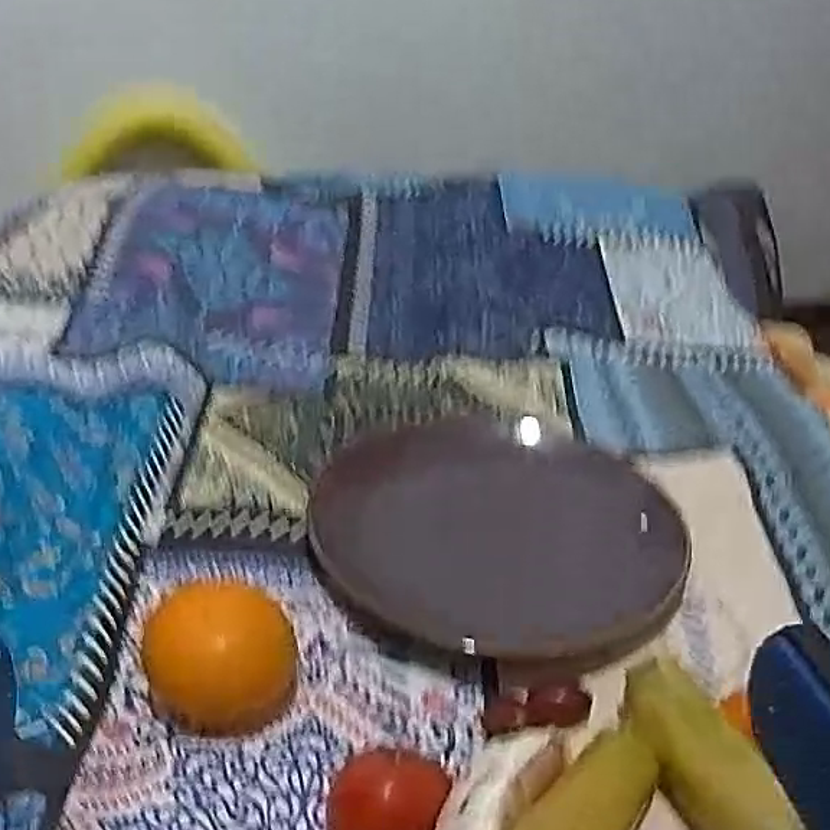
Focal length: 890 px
Q: To reach the plate at column 482, row 538, does the small orange at column 218, row 641 need to go left or right, judging by the image?
A: right
Q: Is the measured width of the small orange at column 218, row 641 below 43mm? Write 1 for yes and 0 for no.
A: 0
Q: In the photo, is the small orange at column 218, row 641 right or left of the red tomato at column 385, row 797?
A: left
Q: hey, quick one: if someone slid the plate at column 482, row 538 over to the red tomato at column 385, row 797, would it be getting closer to the camera or farther from it?
A: closer
